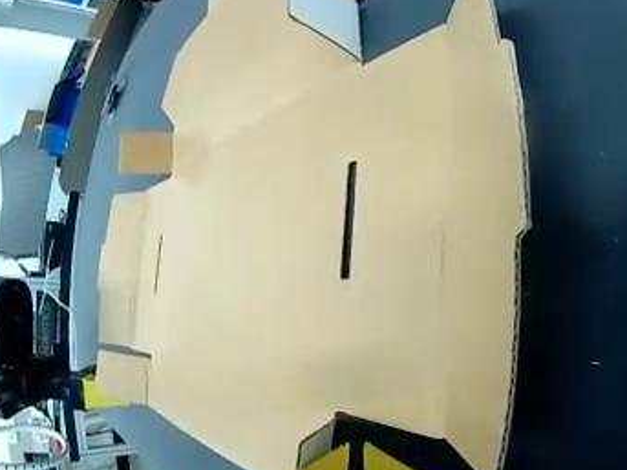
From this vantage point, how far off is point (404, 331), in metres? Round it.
0.11
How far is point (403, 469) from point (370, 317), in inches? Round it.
2
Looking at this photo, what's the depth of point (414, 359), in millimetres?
109
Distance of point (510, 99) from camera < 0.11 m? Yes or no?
Yes.
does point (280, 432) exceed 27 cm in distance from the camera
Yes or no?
No.
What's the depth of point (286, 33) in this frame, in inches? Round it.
8
